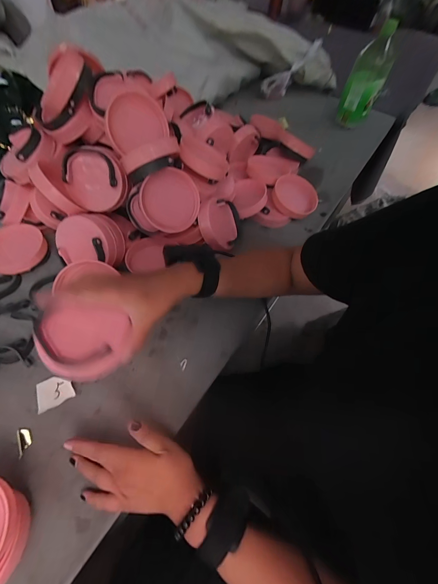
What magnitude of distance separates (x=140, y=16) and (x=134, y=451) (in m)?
1.018

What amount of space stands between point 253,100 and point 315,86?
205mm

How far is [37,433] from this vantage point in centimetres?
32.9

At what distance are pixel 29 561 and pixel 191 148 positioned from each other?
0.577 metres

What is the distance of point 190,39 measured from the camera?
26.03 inches

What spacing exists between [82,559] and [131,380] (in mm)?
184

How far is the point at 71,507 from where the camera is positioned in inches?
11.54

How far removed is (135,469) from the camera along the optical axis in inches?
10.86

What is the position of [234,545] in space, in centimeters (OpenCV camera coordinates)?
(1.5, 24.9, 25.3)

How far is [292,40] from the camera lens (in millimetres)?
679

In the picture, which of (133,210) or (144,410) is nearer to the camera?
(144,410)

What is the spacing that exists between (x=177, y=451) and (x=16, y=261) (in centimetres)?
40.1

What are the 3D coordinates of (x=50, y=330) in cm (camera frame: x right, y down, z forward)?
(-17.1, 3.9, 26.2)

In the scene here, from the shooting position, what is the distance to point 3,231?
44.3cm

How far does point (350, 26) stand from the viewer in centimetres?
106.9

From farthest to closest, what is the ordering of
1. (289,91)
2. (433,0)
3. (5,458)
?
(433,0)
(289,91)
(5,458)

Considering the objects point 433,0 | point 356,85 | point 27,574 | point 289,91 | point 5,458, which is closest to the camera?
point 27,574

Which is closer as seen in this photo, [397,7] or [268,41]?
[268,41]

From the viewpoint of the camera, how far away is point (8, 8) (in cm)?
175.5

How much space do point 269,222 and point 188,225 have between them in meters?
0.183

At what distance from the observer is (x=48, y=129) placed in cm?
43.0

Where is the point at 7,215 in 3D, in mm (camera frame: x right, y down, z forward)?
(-382, -138, 465)

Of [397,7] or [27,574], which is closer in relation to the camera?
[27,574]
